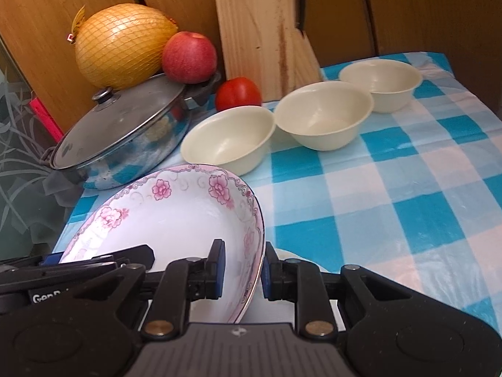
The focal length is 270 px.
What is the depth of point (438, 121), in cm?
26.8
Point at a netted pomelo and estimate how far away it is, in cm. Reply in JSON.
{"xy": [121, 42], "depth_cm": 32.2}
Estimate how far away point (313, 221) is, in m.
0.24
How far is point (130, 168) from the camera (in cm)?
34.4
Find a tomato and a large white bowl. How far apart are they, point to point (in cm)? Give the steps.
Tomato: at (239, 91), depth: about 37.1 cm
Large white bowl: at (324, 114), depth: about 33.0 cm
Difference in the image plane: about 11.7 cm
Depth difference = 37.1 - 33.0 = 4.1 cm
Straight-line distance = sqrt(difference in the image plane^2 + depth difference^2) = sqrt(11.7^2 + 4.1^2) = 12.4 cm
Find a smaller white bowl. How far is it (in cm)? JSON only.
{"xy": [391, 81], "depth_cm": 32.6}
